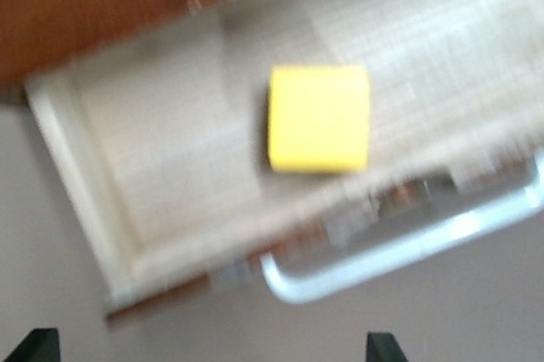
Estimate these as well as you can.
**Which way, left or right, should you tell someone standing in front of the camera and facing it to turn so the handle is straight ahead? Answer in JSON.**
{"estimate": "left"}

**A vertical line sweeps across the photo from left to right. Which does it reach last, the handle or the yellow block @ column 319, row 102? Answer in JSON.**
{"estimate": "the handle"}

